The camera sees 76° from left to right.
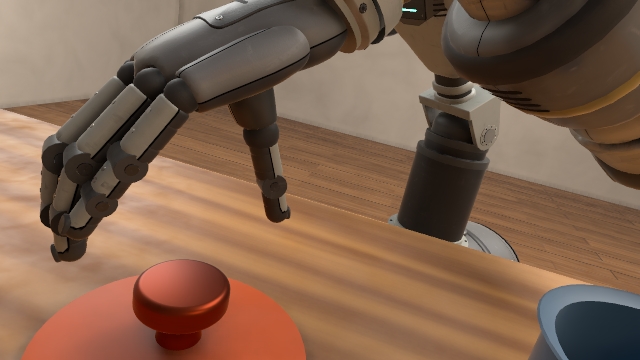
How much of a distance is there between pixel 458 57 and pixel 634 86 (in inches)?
3.62

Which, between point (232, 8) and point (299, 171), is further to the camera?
point (299, 171)

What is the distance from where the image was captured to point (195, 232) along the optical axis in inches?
14.17

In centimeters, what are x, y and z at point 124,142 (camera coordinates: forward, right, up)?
(14.3, -6.8, 1.3)

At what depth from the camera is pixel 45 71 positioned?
3.318 m

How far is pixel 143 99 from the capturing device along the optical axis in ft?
0.489

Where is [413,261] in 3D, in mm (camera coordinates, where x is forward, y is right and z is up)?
(390, 89, -77)

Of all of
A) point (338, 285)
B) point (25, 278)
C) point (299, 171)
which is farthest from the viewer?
point (299, 171)

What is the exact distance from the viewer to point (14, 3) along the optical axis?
293.8 cm

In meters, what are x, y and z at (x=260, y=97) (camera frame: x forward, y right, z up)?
(0.198, -0.029, 0.040)

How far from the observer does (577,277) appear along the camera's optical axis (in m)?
2.311

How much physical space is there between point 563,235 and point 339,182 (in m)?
1.625

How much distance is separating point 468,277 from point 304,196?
225.9cm

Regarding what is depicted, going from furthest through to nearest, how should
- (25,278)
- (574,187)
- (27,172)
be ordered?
(574,187)
(27,172)
(25,278)

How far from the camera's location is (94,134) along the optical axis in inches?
5.79

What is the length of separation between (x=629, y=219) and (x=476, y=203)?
1588mm

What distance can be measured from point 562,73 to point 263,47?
155 mm

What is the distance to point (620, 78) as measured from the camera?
0.214 meters

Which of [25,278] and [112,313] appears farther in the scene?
[25,278]

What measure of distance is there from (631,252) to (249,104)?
11.469 feet

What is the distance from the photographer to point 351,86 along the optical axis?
4.440 m

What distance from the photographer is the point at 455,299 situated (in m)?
0.342

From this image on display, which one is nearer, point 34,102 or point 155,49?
point 155,49
